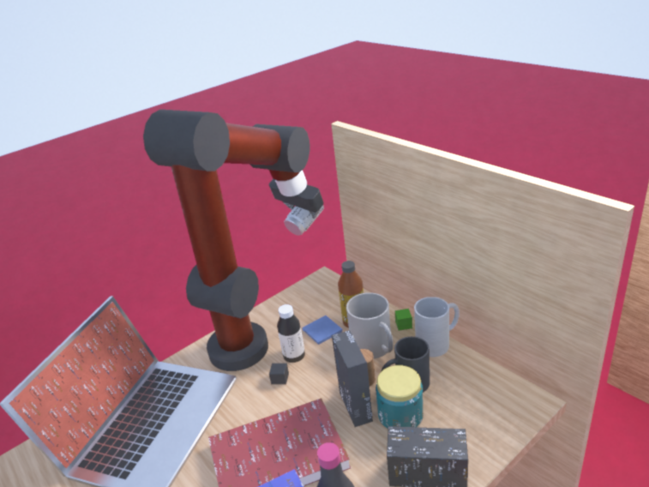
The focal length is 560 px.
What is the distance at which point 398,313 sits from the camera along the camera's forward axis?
1303 millimetres

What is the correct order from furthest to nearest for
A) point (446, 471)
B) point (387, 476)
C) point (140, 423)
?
point (140, 423) → point (387, 476) → point (446, 471)

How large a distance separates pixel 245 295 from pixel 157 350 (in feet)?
4.545

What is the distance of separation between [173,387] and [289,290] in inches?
15.85

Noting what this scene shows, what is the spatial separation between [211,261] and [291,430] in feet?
1.188

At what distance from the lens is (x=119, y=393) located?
1185 mm

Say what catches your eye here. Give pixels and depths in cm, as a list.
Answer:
- bottle (290, 335): 121.1 cm
- book (273, 449): 102.9 cm
- mug (435, 326): 117.2 cm
- jar (399, 397): 101.0 cm

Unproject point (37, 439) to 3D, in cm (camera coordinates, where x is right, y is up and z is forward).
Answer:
(-51.8, -35.3, 101.7)

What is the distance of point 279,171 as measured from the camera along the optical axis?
1.327 meters

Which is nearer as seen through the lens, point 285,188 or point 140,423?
point 140,423

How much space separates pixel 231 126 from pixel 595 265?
73.0 centimetres

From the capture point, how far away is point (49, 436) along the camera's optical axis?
103.7cm

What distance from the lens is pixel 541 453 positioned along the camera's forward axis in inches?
52.72

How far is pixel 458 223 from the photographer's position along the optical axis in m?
1.224

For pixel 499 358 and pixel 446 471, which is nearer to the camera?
pixel 446 471

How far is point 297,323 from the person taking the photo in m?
1.213

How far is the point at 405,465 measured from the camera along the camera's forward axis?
0.931 m

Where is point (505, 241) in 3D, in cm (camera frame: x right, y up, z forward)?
(36.7, 0.4, 114.3)
